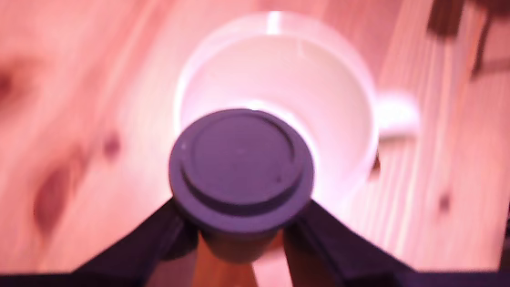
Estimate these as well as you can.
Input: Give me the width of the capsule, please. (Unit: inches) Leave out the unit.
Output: 1.2
